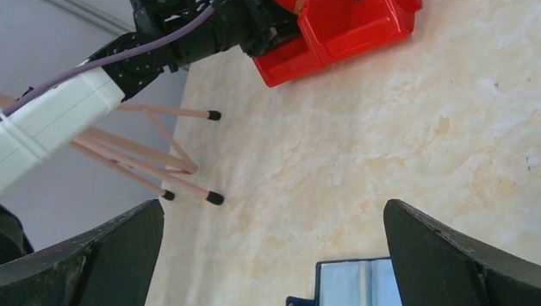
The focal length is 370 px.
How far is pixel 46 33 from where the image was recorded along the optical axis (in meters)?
0.828

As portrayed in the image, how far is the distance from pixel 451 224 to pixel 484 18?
0.203 m

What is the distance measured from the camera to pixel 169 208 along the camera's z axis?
0.792 meters

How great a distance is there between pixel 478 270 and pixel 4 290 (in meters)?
0.092

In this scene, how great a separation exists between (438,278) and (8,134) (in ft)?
1.326

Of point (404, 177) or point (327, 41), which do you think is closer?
point (404, 177)

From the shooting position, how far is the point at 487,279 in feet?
0.246

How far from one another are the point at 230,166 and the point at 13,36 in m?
0.559

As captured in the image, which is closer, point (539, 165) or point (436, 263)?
point (436, 263)

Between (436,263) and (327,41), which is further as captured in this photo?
(327,41)

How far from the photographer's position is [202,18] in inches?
16.23

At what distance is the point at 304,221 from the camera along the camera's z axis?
457 millimetres

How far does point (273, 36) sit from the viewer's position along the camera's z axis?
0.476 meters

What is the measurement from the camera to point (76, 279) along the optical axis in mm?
85

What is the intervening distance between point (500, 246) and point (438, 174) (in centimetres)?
8.3

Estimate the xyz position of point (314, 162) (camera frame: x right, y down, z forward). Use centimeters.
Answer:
(5.6, 1.2, 48.0)

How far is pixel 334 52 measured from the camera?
46.3 centimetres

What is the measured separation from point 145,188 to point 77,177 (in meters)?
0.147

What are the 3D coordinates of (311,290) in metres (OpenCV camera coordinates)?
(0.046, 0.154, 0.413)

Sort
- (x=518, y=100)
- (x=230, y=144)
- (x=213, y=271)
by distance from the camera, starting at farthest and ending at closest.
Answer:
1. (x=230, y=144)
2. (x=213, y=271)
3. (x=518, y=100)

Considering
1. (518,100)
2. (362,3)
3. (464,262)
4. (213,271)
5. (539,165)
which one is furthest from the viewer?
(213,271)

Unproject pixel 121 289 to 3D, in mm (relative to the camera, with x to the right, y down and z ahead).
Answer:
(-43, 40, 109)

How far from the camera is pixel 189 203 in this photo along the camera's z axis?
28.61 inches
